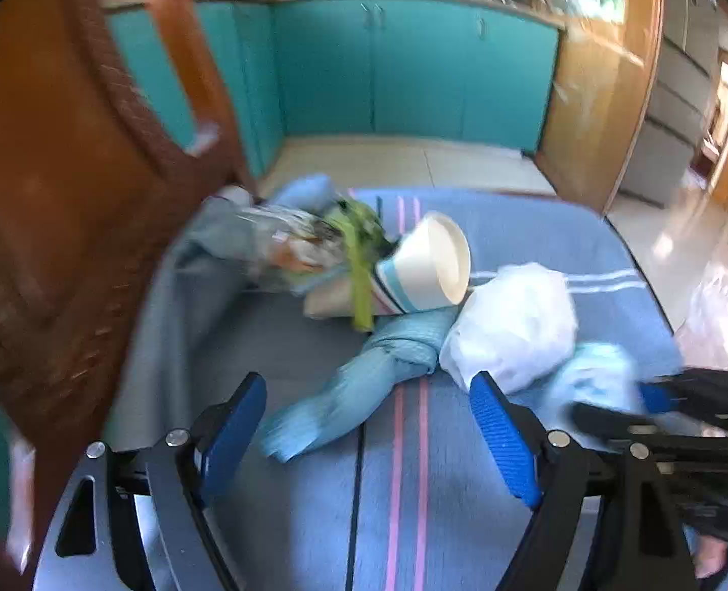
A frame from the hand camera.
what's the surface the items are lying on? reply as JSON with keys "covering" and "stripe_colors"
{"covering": "blue cloth", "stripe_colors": ["pink", "black", "white"]}

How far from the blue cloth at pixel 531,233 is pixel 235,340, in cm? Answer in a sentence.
The 3D distance between pixel 235,340 and the blue cloth at pixel 531,233 comes to 26.0 centimetres.

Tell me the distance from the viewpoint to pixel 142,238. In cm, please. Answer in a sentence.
Looking through the camera, pixel 142,238 is about 14.0 centimetres away.

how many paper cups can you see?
just one

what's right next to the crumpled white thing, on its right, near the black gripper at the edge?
a light blue crumpled item

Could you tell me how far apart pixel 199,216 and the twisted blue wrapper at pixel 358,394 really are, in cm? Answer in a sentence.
From pixel 199,216 to the twisted blue wrapper at pixel 358,394 it is 14.2 centimetres.

